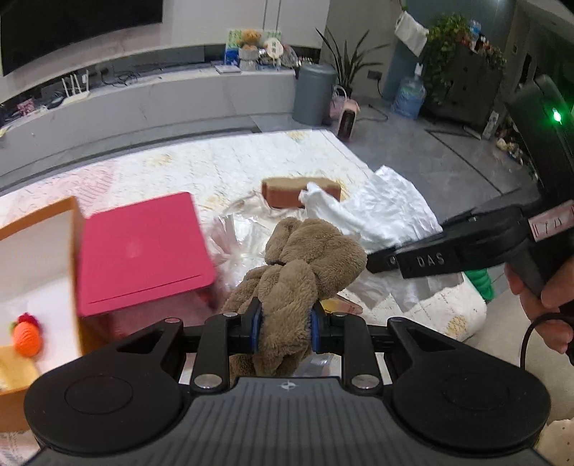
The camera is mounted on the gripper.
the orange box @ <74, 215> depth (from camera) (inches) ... 8.6
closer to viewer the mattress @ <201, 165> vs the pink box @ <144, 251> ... pink box
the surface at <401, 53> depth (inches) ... 72.3
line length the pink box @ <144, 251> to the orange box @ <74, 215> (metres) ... 0.115
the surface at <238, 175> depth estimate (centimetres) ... 48.3
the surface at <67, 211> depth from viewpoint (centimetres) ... 24.4
